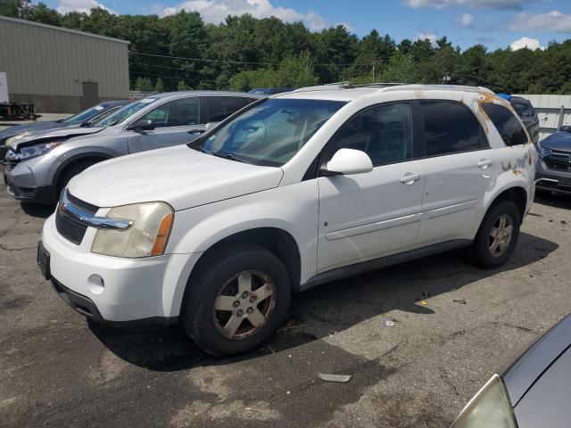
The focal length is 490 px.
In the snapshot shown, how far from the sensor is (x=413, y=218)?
162 inches

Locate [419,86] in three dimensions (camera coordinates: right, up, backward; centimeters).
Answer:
(124, 119, -450)

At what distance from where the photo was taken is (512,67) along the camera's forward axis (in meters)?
79.9

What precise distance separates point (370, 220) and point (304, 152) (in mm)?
785

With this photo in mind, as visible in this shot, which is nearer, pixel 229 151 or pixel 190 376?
pixel 190 376

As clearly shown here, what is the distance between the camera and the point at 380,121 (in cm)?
400

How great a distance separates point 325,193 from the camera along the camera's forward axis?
3504mm

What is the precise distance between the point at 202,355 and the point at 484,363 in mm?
1934

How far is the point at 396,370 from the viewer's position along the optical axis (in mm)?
3221

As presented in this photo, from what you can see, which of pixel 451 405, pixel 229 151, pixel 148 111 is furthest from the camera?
pixel 148 111

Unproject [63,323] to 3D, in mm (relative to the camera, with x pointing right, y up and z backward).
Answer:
(-1698, -837, -3719)

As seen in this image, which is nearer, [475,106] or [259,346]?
[259,346]

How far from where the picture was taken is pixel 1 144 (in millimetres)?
9438

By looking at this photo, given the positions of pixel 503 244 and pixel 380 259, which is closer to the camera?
pixel 380 259

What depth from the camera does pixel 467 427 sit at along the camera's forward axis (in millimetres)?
1603

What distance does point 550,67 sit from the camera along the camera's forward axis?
7475 cm

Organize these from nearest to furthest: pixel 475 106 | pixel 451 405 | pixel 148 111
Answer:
pixel 451 405 < pixel 475 106 < pixel 148 111

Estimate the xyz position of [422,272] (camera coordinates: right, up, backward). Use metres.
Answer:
(1.43, -0.61, -5.06)

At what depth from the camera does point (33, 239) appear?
5.73 metres

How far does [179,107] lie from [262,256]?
486cm

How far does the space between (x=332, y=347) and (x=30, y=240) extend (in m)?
4.04

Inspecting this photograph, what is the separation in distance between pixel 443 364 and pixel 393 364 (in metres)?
0.35

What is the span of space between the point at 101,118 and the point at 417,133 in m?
6.01
